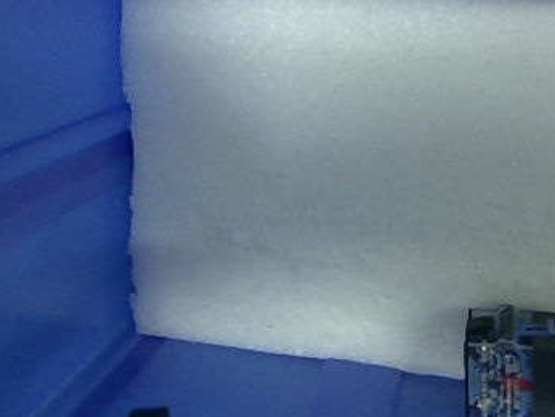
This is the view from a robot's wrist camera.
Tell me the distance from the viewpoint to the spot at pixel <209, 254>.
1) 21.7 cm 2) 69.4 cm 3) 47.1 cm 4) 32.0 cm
4) 32.0 cm
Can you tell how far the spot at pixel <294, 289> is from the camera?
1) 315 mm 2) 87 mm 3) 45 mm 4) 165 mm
1) 315 mm
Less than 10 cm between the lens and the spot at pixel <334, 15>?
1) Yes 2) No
2) No
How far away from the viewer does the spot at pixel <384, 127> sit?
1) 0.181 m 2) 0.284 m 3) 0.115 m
2) 0.284 m
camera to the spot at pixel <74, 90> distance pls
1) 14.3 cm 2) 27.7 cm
2) 27.7 cm
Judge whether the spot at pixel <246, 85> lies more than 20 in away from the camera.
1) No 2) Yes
1) No
